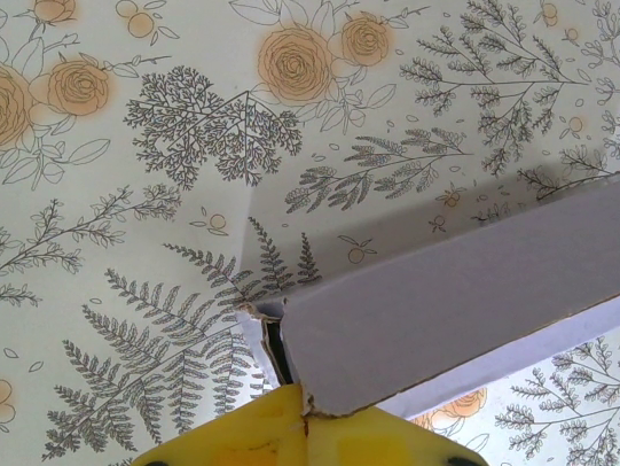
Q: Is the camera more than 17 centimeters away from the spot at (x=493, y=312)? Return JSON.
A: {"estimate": false}
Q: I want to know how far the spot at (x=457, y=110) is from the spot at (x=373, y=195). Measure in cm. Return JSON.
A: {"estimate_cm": 7.1}
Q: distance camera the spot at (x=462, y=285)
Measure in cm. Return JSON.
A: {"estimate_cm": 9.7}
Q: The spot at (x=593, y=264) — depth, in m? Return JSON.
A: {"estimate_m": 0.099}
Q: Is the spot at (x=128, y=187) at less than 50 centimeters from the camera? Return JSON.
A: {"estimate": true}
